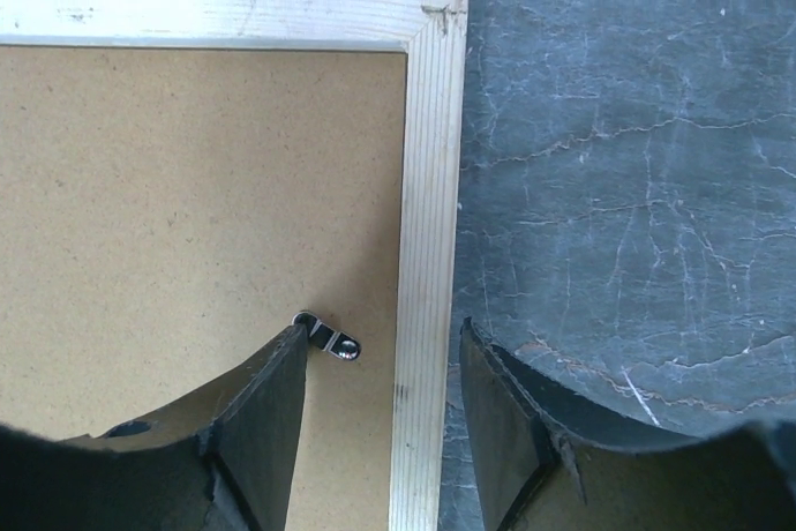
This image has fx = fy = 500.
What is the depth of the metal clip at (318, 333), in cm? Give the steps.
Physical size ≈ 2.4 cm
Edges: (293, 318), (358, 357)
Apparent size = sqrt((358 - 293)^2 + (357 - 318)^2) = 76 px
Distance = focal length * physical size / apparent size = 500 * 2.4 / 76 = 15.8 cm
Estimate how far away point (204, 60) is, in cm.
14.6
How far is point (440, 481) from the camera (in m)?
0.165
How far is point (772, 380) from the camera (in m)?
0.160
